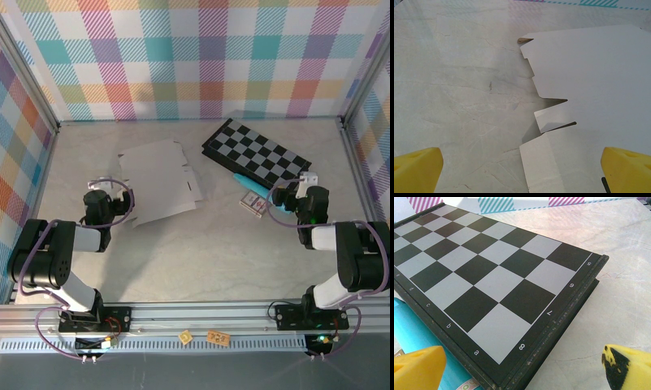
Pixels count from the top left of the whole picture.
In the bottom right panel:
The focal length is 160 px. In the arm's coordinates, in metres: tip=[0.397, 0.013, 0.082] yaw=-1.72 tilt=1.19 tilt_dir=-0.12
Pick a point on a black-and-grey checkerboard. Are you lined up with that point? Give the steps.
Black-and-grey checkerboard: at (486, 277)
Going straight down, the gripper lands at: (526, 368)
Error right in the picture ≈ -0.043 m
Error up in the picture ≈ 0.098 m
Picture right, in the arm's axes = (cos(yaw), sin(yaw)) = (cos(-1.72), sin(-1.72)) = (-0.149, -0.989)
Picture up, in the arm's axes = (-sin(yaw), cos(yaw)) = (0.989, -0.149)
Move = error right × picture right + error up × picture up = -0.043 × (-0.149, -0.989) + 0.098 × (0.989, -0.149) = (0.103, 0.028) m
Target = tip + move = (0.397, 0.013) + (0.103, 0.028) = (0.500, 0.041) m
Distance to move = √(0.103² + 0.028²) = 0.107 m
Lined up (within 0.02 m)? 0.107 ≥ 0.02, so no
